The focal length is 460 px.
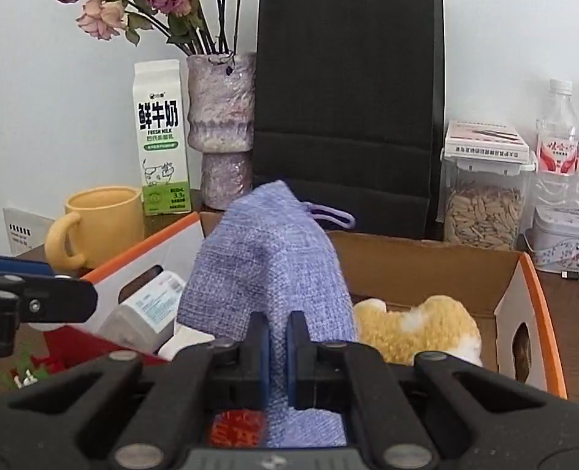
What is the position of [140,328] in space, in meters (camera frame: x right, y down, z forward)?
(-0.100, 0.064, 0.293)

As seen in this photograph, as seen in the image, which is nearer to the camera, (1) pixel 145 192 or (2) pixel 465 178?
(2) pixel 465 178

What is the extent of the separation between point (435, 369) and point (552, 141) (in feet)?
1.804

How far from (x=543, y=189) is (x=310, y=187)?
1.046 ft

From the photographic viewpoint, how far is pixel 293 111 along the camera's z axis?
0.599m

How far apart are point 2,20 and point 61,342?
117.6cm

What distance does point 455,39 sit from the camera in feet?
1.866

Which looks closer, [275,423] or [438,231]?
[275,423]

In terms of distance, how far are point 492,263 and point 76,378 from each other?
0.372m

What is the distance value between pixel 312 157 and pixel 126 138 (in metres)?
0.480

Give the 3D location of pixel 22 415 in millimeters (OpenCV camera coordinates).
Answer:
(-42, 29, 59)

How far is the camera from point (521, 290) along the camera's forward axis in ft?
1.111

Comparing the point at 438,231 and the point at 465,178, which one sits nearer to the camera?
the point at 465,178

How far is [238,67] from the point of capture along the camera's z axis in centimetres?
60.8

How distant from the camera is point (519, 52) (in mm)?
535

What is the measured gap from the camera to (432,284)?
405 mm

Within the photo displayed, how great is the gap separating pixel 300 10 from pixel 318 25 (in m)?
0.035

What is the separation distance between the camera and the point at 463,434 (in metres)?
0.064

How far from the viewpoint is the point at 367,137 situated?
1.845ft

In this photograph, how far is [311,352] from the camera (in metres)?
0.105

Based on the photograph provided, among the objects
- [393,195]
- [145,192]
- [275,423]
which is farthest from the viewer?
[145,192]

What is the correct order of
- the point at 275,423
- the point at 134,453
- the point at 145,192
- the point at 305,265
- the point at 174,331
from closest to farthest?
the point at 134,453 → the point at 275,423 → the point at 305,265 → the point at 174,331 → the point at 145,192

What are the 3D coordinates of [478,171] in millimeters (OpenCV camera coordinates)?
(220, -72, 494)
